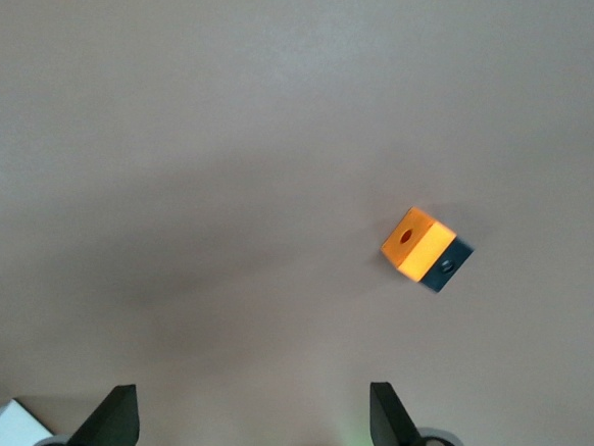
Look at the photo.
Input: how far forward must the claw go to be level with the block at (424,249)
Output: 0.303 metres or so.
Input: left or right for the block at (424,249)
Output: The answer is right.
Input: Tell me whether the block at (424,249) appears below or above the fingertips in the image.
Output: The block at (424,249) appears above the fingertips in the image.
